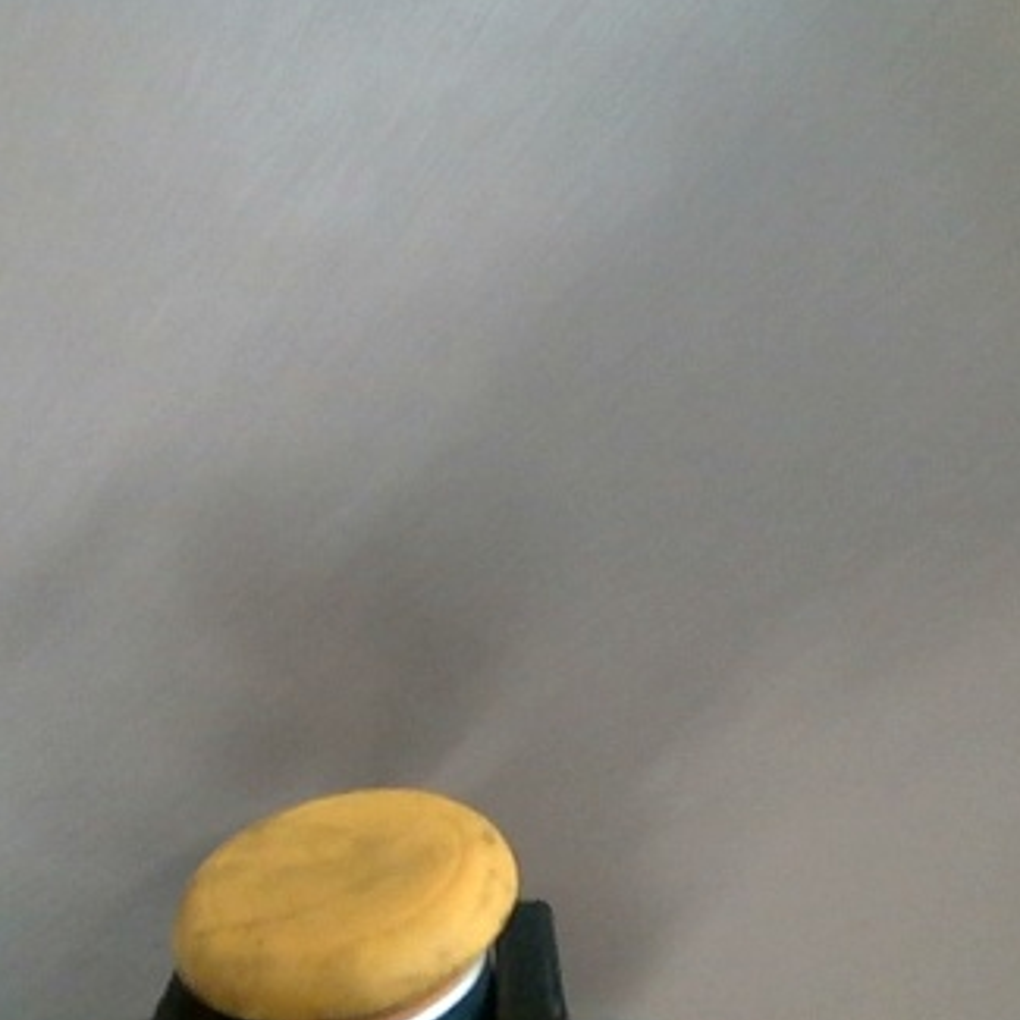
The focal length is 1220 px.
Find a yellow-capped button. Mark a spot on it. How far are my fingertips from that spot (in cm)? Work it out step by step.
Where the fingertips would meet: pixel (376, 965), depth ≈ 16.4 cm
Yellow-capped button: pixel (327, 924), depth ≈ 13.0 cm
Ahead = object depth - fingertip depth = 13.0 - 16.4 = -3.4 cm
Right of the fingertips ≈ -0.3 cm
Down from the fingertips ≈ -1.7 cm
Total distance = sqrt(ahead^2 + right^2 + down^2) = sqrt((-3.4)^2 + (-0.3)^2 + (-1.7)^2) = 3.8 cm
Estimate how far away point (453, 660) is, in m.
0.19
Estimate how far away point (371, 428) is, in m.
0.18
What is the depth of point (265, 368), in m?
0.18
